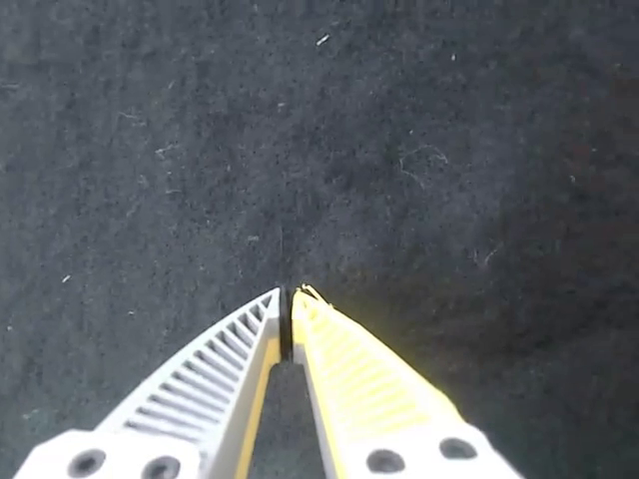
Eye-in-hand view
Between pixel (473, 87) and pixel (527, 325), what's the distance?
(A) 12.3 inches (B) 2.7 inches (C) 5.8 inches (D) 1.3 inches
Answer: (B) 2.7 inches
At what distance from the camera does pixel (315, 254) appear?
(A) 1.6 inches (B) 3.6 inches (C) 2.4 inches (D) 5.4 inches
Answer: (D) 5.4 inches
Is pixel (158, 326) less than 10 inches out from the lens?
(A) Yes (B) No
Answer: (A) Yes
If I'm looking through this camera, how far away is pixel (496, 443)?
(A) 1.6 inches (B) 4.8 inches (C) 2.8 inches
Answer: (B) 4.8 inches
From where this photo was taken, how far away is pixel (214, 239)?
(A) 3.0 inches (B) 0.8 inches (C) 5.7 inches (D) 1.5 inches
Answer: (C) 5.7 inches
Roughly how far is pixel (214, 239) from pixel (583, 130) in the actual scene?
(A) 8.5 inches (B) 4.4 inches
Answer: (B) 4.4 inches
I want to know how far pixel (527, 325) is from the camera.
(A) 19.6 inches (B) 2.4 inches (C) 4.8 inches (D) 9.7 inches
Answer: (C) 4.8 inches
